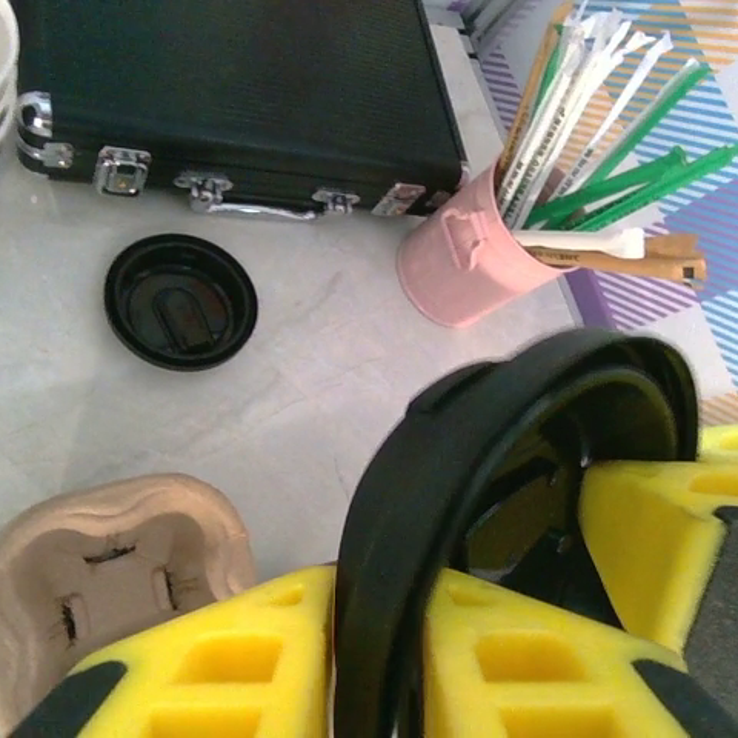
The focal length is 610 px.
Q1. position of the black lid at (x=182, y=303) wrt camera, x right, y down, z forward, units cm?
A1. (-11.9, -4.2, 37.6)

